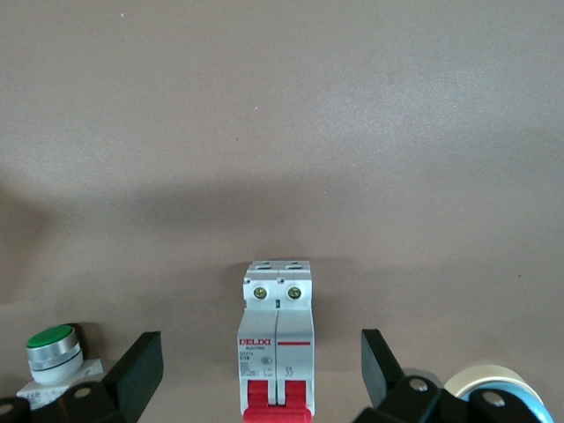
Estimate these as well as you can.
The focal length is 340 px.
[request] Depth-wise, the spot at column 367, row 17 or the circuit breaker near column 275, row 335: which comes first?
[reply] Pretty sure it's the circuit breaker near column 275, row 335.
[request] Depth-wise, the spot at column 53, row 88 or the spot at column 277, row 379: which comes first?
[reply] Pretty sure it's the spot at column 277, row 379.
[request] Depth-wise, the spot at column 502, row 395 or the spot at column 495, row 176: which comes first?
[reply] Pretty sure it's the spot at column 502, row 395.
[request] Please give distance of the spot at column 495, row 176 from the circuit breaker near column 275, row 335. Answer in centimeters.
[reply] I'd say 16.0 centimetres.
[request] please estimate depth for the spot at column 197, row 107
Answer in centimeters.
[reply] 20.5 centimetres from the camera.
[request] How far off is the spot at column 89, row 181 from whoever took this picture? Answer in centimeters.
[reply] It's about 21.4 centimetres away.
